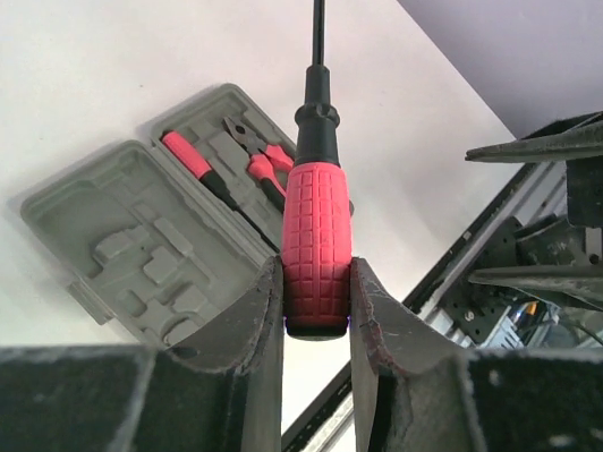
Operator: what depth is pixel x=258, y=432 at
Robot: Roughly 82 millimetres
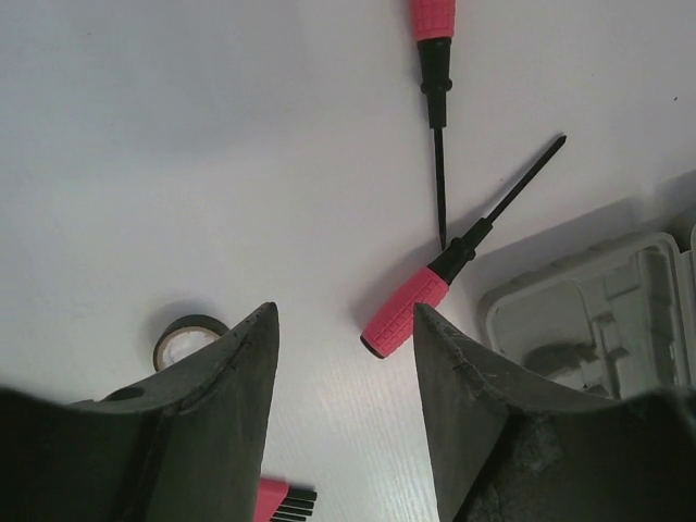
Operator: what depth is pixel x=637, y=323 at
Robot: Roughly 268 millimetres
